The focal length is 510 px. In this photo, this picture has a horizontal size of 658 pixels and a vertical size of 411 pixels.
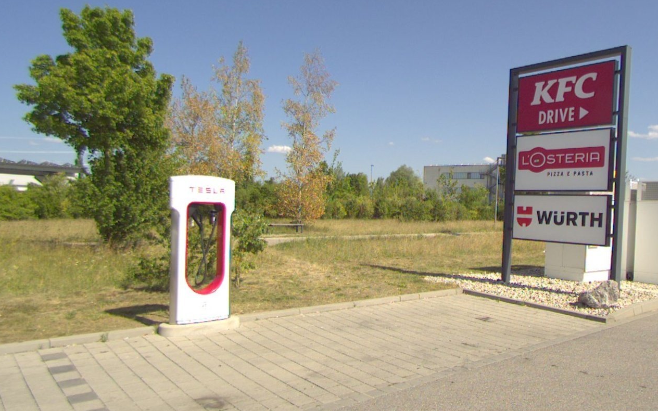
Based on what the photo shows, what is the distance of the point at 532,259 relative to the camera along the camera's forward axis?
49.2 feet

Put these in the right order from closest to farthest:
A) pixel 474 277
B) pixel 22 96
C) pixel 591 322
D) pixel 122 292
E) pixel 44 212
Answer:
pixel 591 322
pixel 122 292
pixel 474 277
pixel 22 96
pixel 44 212

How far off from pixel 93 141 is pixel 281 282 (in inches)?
197

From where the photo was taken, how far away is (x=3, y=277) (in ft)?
30.0

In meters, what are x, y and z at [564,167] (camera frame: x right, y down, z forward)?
(4.46, -0.69, 9.30)

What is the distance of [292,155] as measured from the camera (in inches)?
1066

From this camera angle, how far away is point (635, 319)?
7376 millimetres

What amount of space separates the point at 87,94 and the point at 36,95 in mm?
972

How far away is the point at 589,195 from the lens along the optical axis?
8.88m

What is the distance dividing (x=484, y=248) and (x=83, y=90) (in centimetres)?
1247

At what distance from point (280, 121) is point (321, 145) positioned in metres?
2.51

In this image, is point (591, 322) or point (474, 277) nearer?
point (591, 322)

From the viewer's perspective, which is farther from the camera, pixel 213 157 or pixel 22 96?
pixel 213 157

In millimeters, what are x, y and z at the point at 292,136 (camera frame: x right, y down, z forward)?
(-1847, -3541, 27850)

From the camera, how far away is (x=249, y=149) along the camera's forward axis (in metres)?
27.6

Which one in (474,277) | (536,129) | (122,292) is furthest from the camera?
(474,277)

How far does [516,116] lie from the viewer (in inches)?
400

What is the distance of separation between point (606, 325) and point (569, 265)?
159 inches

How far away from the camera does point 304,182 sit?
27.3 metres

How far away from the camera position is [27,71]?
11371 millimetres

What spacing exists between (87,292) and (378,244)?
1078 centimetres

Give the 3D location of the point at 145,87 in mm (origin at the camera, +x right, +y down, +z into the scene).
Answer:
(-3731, -2330, 11163)

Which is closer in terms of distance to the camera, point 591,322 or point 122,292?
point 591,322
